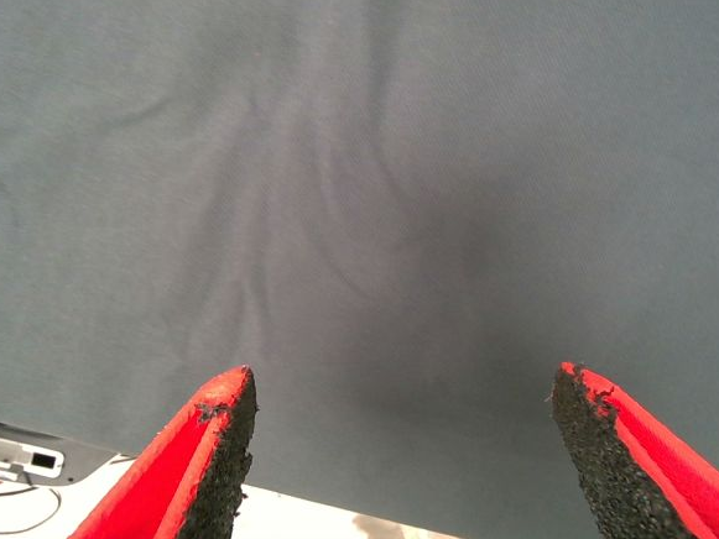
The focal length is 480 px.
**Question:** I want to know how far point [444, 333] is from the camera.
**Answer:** 18.6 cm

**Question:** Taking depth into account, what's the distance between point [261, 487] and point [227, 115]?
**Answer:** 15.2 cm

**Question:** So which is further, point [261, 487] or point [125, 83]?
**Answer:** point [261, 487]

